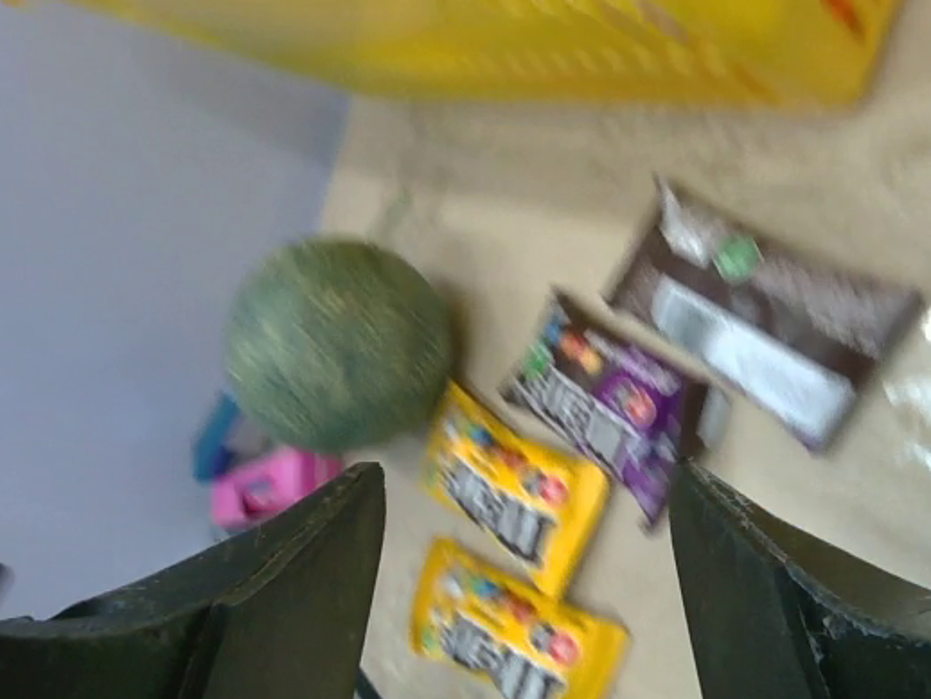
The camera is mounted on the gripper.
From the camera's angle, does the green netted melon head right if it's pushed away from the yellow packet located at (549,654)?
Answer: no
To guard the yellow packet located at (549,654) against a sideways collision with the green netted melon, on which side of the yellow packet located at (549,654) should a bumper go, right or left?
Answer: left
Moving your eyes downward from the top of the picture, which do you hit first: the yellow packet located at (549,654) or the green netted melon?
Answer: the green netted melon
